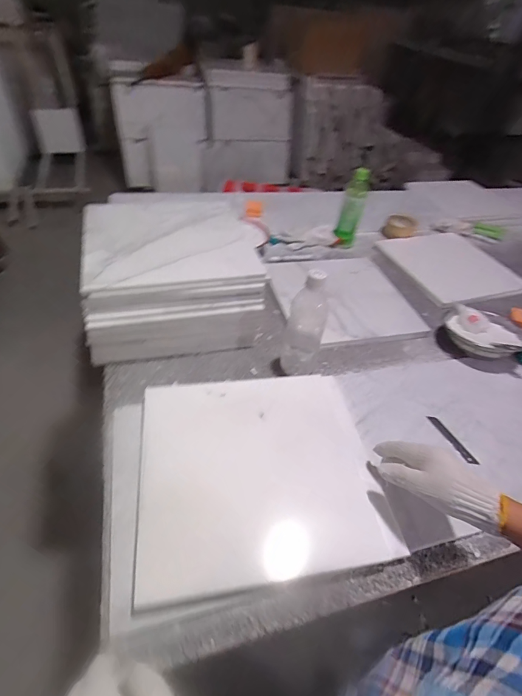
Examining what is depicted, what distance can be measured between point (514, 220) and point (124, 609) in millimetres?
1528

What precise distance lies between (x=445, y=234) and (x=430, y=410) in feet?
2.358

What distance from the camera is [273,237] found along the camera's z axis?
3.387ft

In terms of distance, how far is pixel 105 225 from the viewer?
2.184 ft

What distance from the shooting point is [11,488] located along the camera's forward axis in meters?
1.117

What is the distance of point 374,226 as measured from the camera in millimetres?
1434

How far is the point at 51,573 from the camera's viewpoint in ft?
3.447

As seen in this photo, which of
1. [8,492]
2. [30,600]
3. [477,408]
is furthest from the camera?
[8,492]

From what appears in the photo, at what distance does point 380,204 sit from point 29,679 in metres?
1.766

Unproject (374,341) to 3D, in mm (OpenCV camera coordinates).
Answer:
(237, -14, 763)

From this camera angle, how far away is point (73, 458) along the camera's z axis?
1231mm

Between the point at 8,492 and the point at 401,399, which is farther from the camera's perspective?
the point at 8,492

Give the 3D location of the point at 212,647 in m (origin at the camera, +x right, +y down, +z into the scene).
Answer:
(-0.052, 0.325, 0.397)

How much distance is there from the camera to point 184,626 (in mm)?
406

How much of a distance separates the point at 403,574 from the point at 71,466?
1.117 m

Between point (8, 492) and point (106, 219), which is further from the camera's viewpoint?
point (8, 492)

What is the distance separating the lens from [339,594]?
44.3 centimetres

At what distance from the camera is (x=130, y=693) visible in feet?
0.995

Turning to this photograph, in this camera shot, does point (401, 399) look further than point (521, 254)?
No

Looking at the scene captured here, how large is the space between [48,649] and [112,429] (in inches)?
32.62

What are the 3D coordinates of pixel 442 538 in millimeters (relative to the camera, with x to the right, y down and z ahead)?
(246, 258, 496)

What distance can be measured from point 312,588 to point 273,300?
1.837ft

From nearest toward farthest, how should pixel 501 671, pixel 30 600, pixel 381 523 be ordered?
pixel 501 671 → pixel 381 523 → pixel 30 600
